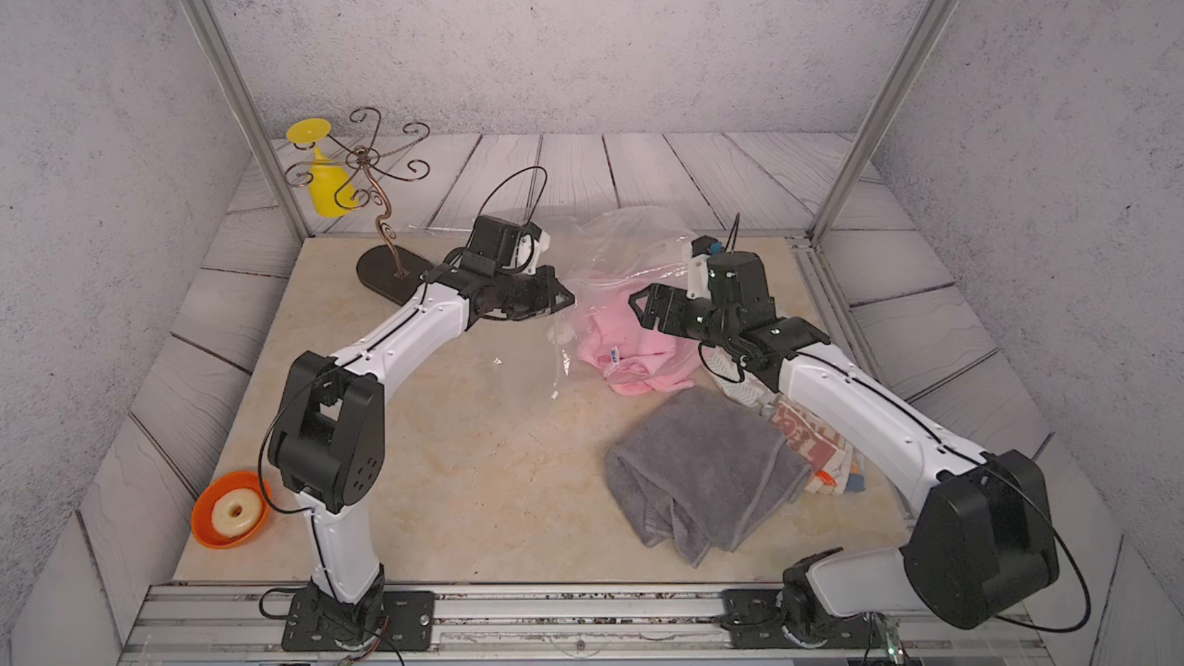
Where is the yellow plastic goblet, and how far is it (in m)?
(330, 184), 0.981 m
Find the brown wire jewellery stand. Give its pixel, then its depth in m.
(364, 157), 0.920 m
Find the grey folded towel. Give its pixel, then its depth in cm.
(700, 474), 83.4 cm
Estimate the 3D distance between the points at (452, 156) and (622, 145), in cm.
35.1
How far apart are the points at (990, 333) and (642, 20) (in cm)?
72.4
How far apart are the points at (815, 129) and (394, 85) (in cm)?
82.0
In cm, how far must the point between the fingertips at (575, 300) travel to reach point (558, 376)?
12.8
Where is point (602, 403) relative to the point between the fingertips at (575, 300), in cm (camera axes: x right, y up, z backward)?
5.4, -18.8, -8.8
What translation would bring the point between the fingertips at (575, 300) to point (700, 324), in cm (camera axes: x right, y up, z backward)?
15.3, -2.5, 15.8
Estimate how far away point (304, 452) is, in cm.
50.1
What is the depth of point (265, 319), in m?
1.09
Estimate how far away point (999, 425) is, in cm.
79.9
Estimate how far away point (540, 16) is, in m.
0.91
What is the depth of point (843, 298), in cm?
117.6
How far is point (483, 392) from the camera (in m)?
0.98
